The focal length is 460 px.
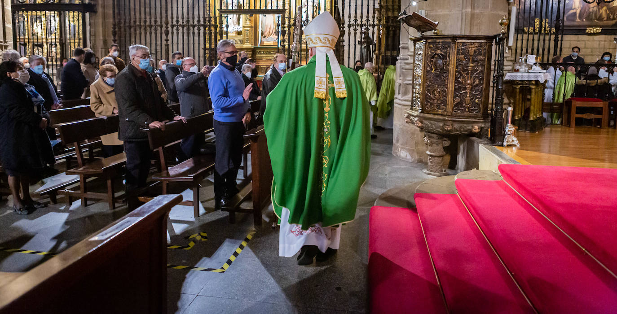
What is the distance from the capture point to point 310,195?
129 inches

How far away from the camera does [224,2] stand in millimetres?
14867

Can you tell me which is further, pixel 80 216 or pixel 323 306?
pixel 80 216

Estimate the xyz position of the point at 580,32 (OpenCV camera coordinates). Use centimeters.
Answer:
(808, -371, 1364)

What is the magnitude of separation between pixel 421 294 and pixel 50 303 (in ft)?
6.66

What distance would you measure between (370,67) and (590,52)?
327 inches

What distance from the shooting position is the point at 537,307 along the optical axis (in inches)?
86.8

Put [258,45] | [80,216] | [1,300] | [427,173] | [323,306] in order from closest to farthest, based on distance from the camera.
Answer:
1. [1,300]
2. [323,306]
3. [80,216]
4. [427,173]
5. [258,45]

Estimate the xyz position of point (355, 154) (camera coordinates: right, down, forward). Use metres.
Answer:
(0.34, -0.02, 3.25)

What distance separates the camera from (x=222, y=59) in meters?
4.79

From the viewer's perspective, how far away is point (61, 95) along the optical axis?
28.8 feet

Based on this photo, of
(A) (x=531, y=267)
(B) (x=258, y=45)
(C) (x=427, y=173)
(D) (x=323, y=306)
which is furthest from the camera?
(B) (x=258, y=45)

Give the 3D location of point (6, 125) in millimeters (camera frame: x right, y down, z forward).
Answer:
(-3030, -317, 4602)

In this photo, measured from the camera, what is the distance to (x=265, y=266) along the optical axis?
346 cm

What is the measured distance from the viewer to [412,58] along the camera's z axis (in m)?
7.27

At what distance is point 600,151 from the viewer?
4.90 metres

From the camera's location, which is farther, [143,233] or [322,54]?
[322,54]

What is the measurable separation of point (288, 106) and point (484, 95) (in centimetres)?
331

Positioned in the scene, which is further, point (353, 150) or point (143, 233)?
point (353, 150)

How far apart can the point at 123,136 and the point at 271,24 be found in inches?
411

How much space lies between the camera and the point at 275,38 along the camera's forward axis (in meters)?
14.4

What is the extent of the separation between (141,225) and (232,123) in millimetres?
3105

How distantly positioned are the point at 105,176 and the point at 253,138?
1.80 m
